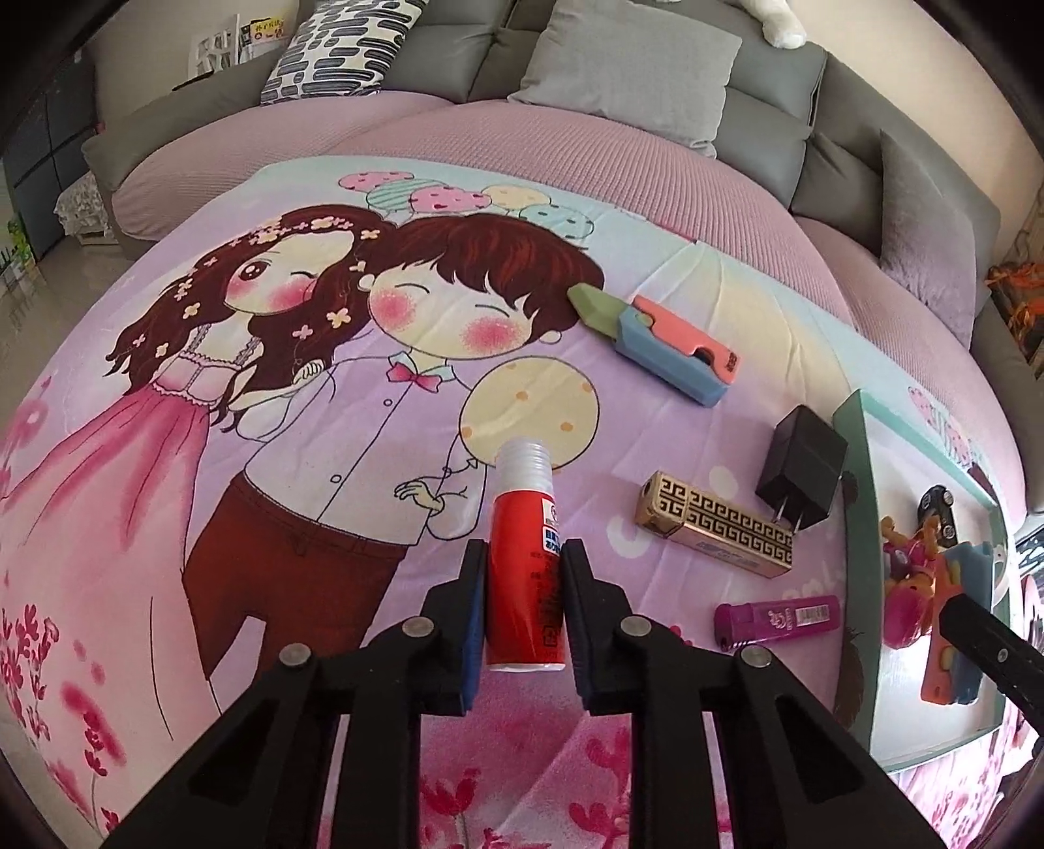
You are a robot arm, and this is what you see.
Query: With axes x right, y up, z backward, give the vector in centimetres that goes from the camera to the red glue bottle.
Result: (0.2, -3.3, -10.4)
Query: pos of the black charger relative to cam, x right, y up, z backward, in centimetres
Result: (13.7, -0.9, -16.2)
